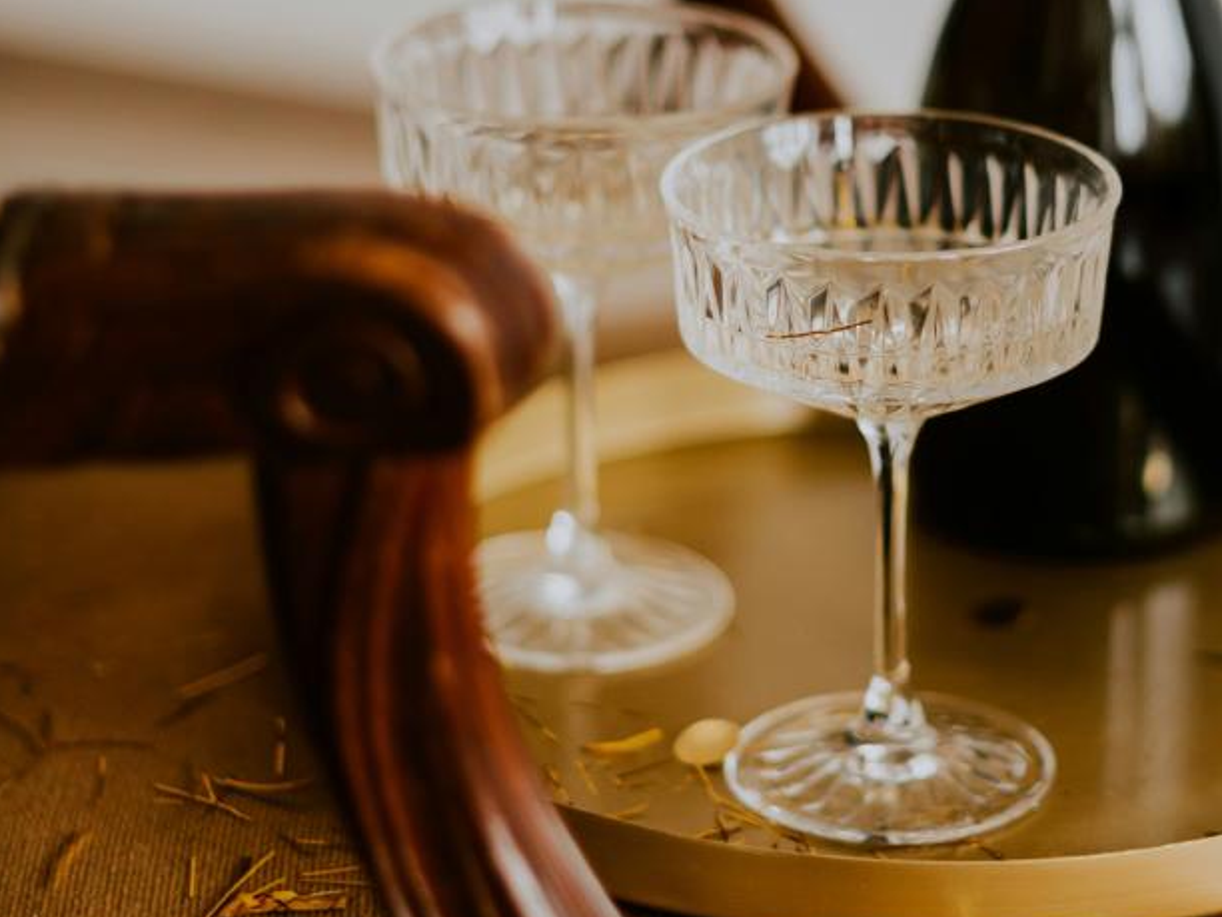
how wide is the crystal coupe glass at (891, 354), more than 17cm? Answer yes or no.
No.

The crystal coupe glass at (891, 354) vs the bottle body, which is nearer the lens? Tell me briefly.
The crystal coupe glass is nearer.

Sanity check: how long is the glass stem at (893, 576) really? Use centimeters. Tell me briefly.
I'd say 6.7cm.

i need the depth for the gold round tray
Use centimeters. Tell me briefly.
92.1cm, roughly.

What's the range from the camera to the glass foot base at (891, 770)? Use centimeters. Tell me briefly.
I'd estimate 85.5cm.

